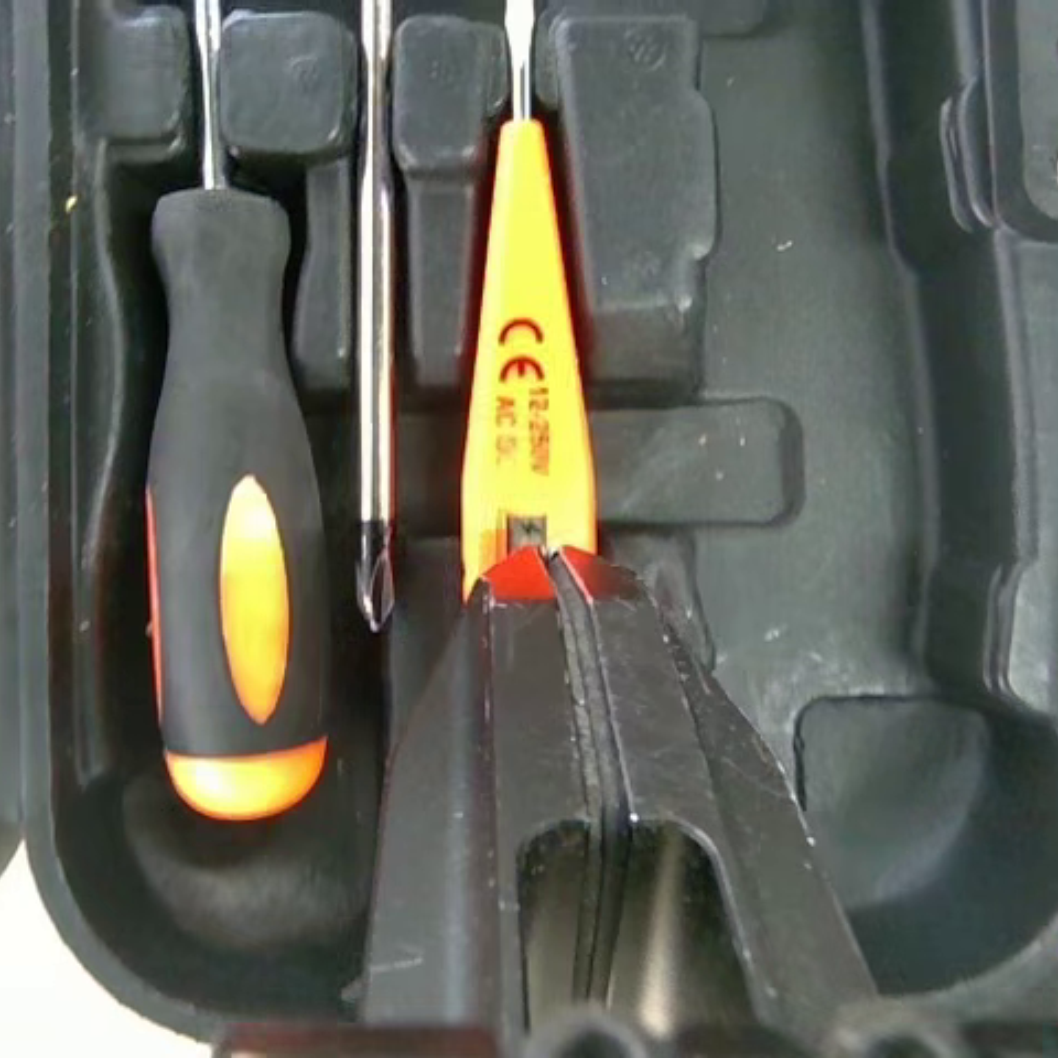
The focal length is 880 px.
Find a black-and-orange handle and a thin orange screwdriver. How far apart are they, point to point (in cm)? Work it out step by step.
Black-and-orange handle: pixel (230, 501), depth ≈ 10.9 cm
Thin orange screwdriver: pixel (530, 474), depth ≈ 11.2 cm
Offset in the image plane ≈ 3.7 cm
Depth offset = 11.2 − 10.9 = 0.3 cm
Distance = √(offset in the image plane² + depth offset²) = √(3.7² + 0.3²) = 3.7 cm
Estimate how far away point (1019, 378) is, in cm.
11.3
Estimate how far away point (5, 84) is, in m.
0.110
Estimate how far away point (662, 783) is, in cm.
6.1
